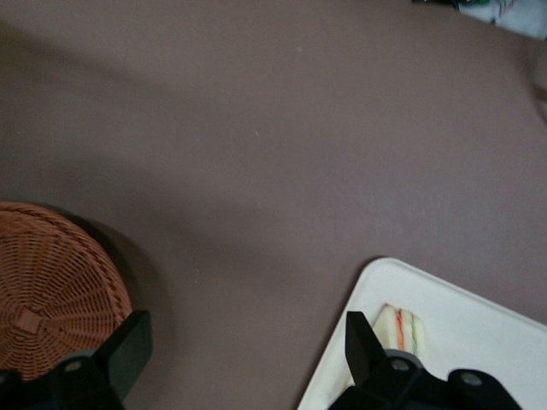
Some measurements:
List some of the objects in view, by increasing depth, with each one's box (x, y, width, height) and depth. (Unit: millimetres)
1. white rectangular tray: [297, 258, 250, 152]; 394 mm
2. sandwich: [373, 303, 53, 58]; 397 mm
3. brown wicker basket: [0, 202, 132, 178]; 398 mm

